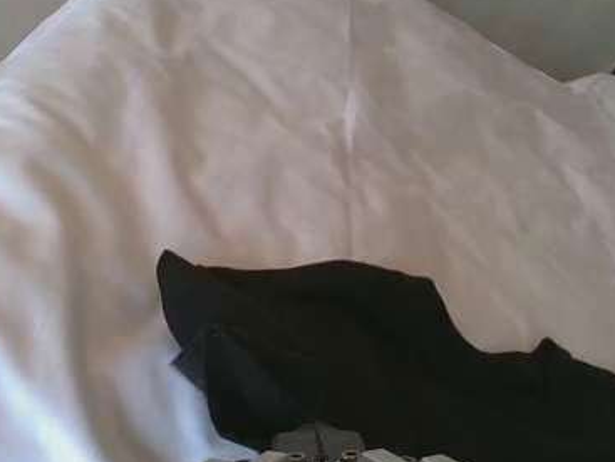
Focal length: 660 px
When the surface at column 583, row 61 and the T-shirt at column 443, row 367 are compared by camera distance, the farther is the surface at column 583, row 61.
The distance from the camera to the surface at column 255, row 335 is 14 inches.
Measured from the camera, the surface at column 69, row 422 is 11 inches away.
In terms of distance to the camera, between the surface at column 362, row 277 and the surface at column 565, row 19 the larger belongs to the surface at column 565, row 19.
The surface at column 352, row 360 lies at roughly 17 inches from the camera.
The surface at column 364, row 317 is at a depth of 18 inches.
